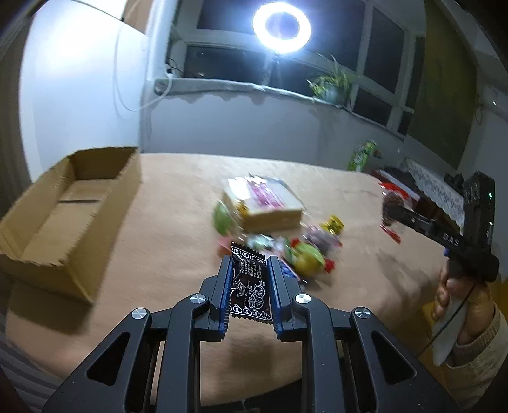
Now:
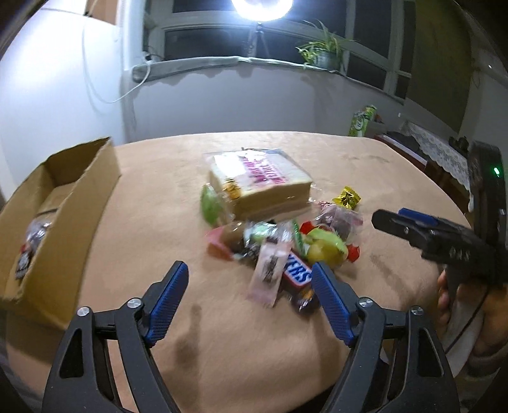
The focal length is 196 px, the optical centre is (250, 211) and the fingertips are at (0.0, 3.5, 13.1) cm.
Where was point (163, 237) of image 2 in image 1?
[181, 239]
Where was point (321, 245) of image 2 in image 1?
[305, 256]
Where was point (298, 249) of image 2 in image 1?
[288, 258]
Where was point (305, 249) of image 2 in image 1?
[293, 259]
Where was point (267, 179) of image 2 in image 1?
[269, 203]
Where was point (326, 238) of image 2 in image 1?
[309, 251]
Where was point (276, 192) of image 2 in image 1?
[274, 214]
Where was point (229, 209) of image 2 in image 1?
[238, 224]
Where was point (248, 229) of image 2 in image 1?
[251, 240]
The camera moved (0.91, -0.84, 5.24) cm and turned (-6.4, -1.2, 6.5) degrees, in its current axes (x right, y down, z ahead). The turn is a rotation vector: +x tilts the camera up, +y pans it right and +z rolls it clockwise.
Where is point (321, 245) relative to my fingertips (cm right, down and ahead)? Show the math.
Match in image 1: (305, 256)
Lens distortion: small
With the camera's turn undone = (305, 256) rotated by (6.4, 1.2, -6.5) degrees = (312, 227)
Disparity in y = 227 - 245 = -18 px
Pixels from centre = 227 - 211 = 16 px
Depth = (focal length × move down - pixels from centre × move ahead) / disparity = (196 × (-0.84) - 16 × 5.24) / (-18) = (-164.64 - 83.84) / (-18) = -248.48 / (-18) = 13.8 cm
Right of the camera ≈ 5.3 cm
Down from the camera ≈ 2.5 cm
From the fingertips = (right, down, depth) - fingertips = (5.3, 2.5, 13.8) - (0.0, 3.5, 13.1) = (5.3, -1.0, 0.7) cm
Between the fingers? no
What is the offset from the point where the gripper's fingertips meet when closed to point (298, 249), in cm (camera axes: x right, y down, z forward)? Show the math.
Match in image 1: (288, 258)
Lens distortion: small
With the camera's turn undone = (288, 258) rotated by (6.4, 1.2, -6.5) degrees = (295, 231)
Disparity in y = 231 - 249 = -18 px
Pixels from centre = 231 - 211 = 20 px
Depth = (focal length × move down - pixels from centre × move ahead) / disparity = (196 × (-0.84) - 20 × 5.24) / (-18) = (-164.64 - 104.8) / (-18) = -269.44 / (-18) = 15.0 cm
Right of the camera ≈ 3.8 cm
Down from the camera ≈ 3.0 cm
From the fingertips = (right, down, depth) - fingertips = (3.8, 3.0, 15.0) - (0.0, 3.5, 13.1) = (3.8, -0.5, 1.9) cm
Between the fingers? no
